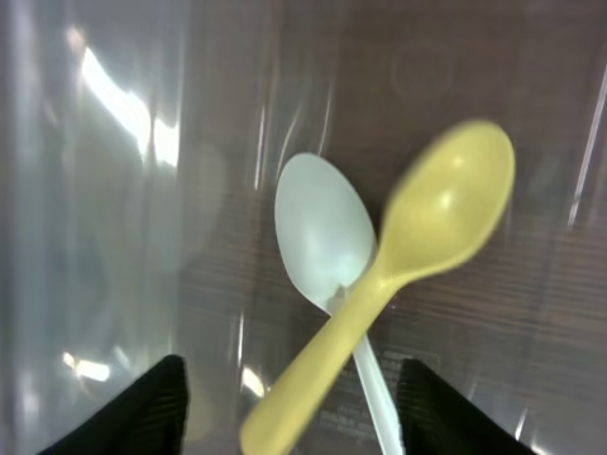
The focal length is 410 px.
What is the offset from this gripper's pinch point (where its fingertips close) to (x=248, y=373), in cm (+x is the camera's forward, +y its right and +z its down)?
(8.2, -2.1, 2.9)

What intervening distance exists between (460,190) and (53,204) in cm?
17.8

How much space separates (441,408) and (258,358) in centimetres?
11.6

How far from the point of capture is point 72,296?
0.641 feet

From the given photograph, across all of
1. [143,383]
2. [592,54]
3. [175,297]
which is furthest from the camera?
[175,297]

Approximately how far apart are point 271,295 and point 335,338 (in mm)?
35

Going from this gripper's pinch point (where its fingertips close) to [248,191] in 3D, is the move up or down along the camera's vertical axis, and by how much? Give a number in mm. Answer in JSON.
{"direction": "up", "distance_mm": 49}

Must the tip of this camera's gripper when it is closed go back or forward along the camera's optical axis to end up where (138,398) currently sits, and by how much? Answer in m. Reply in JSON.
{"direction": "back", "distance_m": 0.025}

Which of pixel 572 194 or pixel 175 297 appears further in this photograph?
pixel 175 297

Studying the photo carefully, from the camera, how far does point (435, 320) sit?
15.4 cm

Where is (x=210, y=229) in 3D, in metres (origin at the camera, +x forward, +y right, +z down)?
(0.171, -0.039, 0.001)

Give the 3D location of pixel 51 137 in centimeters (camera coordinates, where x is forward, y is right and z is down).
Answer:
(18.4, -11.6, -4.2)

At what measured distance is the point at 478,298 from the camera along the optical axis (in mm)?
149

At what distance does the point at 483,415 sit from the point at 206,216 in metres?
0.130

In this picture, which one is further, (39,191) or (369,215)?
(39,191)

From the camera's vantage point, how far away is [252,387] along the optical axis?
17.8 cm

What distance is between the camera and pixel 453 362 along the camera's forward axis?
155mm

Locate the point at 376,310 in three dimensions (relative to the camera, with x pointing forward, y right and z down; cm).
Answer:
(14.6, 2.6, 2.9)

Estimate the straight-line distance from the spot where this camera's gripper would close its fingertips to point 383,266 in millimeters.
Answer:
60

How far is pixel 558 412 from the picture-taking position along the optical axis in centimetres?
14.9

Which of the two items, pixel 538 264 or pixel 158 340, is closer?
pixel 538 264

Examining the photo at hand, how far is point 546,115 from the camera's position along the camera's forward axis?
0.444ft

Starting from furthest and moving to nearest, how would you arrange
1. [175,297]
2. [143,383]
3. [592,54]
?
[175,297], [592,54], [143,383]

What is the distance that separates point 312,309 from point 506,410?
8.0cm

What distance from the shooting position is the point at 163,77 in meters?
0.166

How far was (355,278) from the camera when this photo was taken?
0.483 feet
